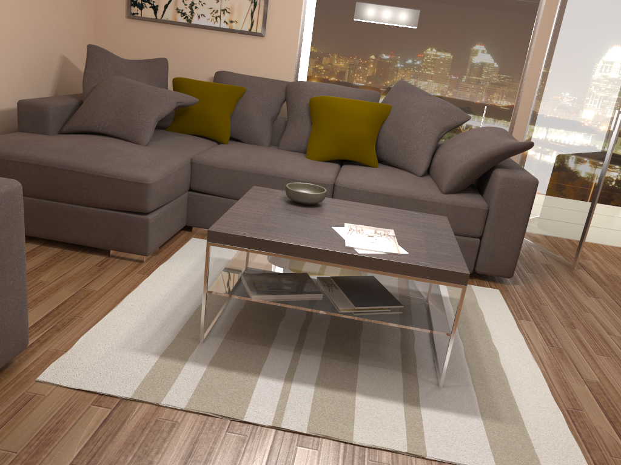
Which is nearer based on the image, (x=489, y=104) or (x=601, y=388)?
(x=601, y=388)

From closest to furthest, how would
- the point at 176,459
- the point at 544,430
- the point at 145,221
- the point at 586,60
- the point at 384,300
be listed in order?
1. the point at 176,459
2. the point at 544,430
3. the point at 384,300
4. the point at 145,221
5. the point at 586,60

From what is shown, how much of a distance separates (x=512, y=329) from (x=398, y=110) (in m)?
1.90

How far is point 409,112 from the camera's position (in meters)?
4.05

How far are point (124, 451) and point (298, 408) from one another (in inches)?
25.8

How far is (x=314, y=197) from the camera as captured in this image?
9.16 ft

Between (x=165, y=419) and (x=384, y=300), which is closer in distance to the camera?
(x=165, y=419)

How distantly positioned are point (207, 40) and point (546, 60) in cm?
293

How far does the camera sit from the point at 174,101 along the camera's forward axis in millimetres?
3871

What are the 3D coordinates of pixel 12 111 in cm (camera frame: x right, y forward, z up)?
(-222, 401, 91)

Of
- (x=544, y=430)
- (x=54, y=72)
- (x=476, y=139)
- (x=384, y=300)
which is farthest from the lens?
(x=54, y=72)

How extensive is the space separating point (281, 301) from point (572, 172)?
296 centimetres

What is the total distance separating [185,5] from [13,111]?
1.73 m

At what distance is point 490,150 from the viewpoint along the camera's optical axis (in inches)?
137

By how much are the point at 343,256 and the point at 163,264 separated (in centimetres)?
143

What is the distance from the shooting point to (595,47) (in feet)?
13.2

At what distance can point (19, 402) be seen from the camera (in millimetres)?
1943

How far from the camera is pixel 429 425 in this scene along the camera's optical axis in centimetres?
211

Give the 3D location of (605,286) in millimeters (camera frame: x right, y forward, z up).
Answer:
(2141, 3903, -394)

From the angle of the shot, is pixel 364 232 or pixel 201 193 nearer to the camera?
pixel 364 232

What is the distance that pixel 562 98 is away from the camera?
14.2 feet

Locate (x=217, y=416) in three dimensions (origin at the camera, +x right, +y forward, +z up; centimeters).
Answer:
(-35, 201, -69)

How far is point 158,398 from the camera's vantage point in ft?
6.75
